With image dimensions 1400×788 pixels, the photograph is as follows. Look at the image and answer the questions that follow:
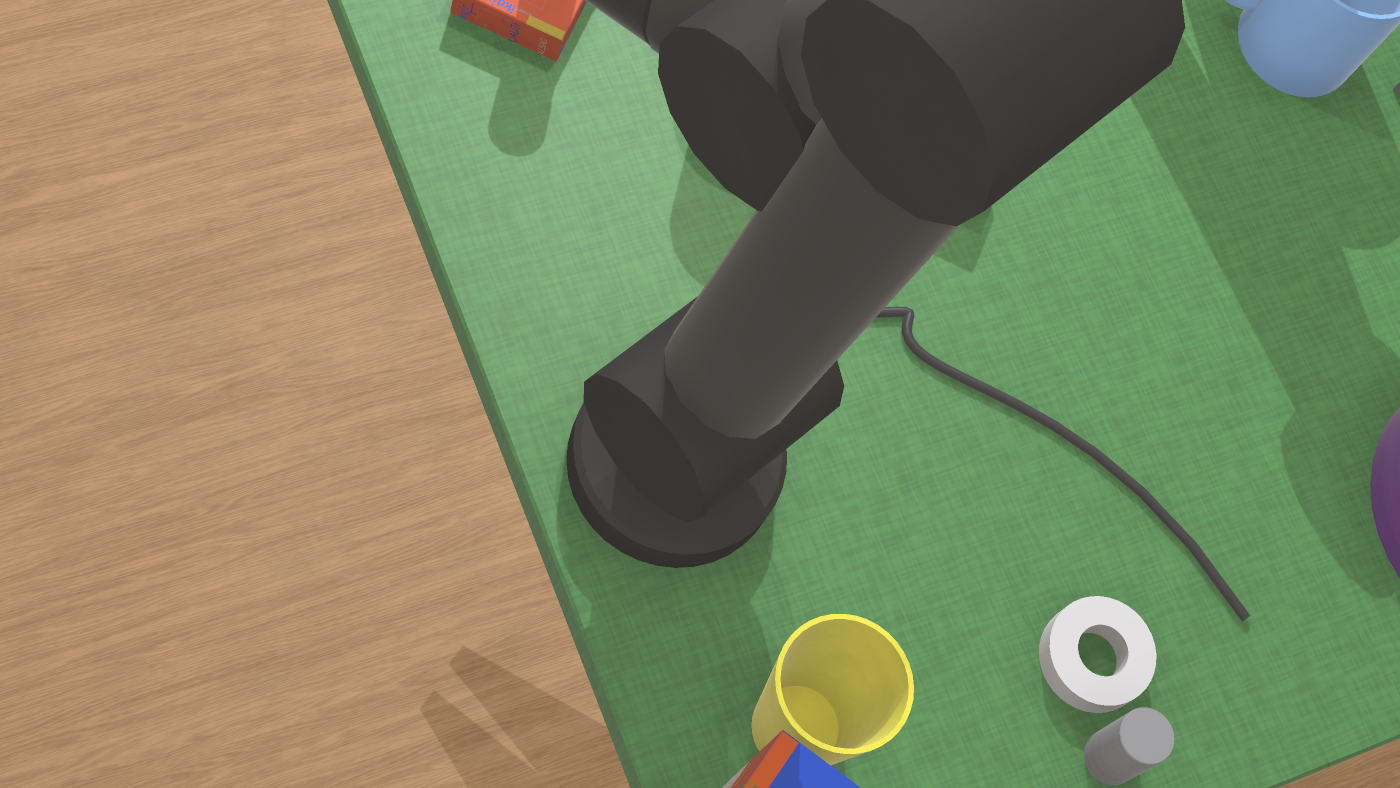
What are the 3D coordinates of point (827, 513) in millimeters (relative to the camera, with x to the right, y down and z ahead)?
(78, 73, 1367)

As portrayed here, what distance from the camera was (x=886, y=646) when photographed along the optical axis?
123.5 cm

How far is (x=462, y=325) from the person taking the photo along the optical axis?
4.483ft

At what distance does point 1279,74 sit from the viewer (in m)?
1.536

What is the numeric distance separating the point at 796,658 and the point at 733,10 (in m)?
0.437

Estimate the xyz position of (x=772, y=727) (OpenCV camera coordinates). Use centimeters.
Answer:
(4.0, 18.5, 124.3)

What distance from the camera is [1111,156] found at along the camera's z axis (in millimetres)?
1502

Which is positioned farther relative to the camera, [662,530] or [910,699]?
[662,530]

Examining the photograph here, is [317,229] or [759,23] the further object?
[317,229]

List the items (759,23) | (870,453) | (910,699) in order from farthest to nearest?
(870,453) → (910,699) → (759,23)

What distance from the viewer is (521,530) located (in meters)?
2.270

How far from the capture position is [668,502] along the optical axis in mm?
1242

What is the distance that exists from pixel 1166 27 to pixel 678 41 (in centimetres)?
23.8

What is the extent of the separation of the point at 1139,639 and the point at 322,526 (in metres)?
1.082

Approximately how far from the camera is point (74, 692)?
83.54 inches

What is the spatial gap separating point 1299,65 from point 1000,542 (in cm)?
40.6

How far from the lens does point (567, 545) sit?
4.349 ft
